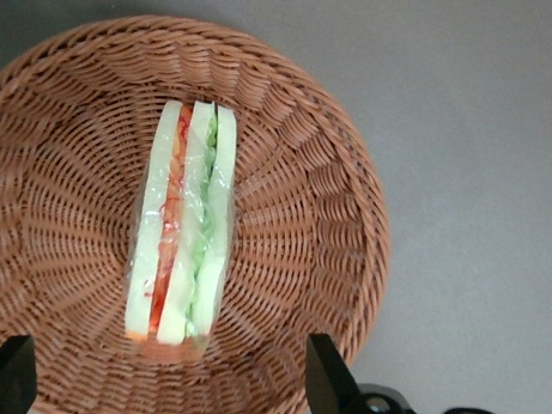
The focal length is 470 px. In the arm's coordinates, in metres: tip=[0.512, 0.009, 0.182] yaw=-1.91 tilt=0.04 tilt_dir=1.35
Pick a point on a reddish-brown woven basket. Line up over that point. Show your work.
Reddish-brown woven basket: at (42, 168)
Spot straight below the gripper: (214, 258)
Error right in the image ≈ -0.125 m
Error up in the image ≈ 0.042 m
Image right, in the arm's axes = (cos(yaw), sin(yaw)) = (cos(-1.91), sin(-1.91)) = (-0.333, -0.943)
Image up, in the arm's axes = (-sin(yaw), cos(yaw)) = (0.943, -0.333)
Move = error right × image right + error up × image up = -0.125 × (-0.333, -0.943) + 0.042 × (0.943, -0.333) = (0.081, 0.104) m
Goal = tip + move = (0.512, 0.009) + (0.081, 0.104) = (0.593, 0.113) m
Length of the move = √(0.081² + 0.104²) = 0.132 m
Lined up to begin with (within 0.02 m)? 0.132 ≥ 0.02, so no
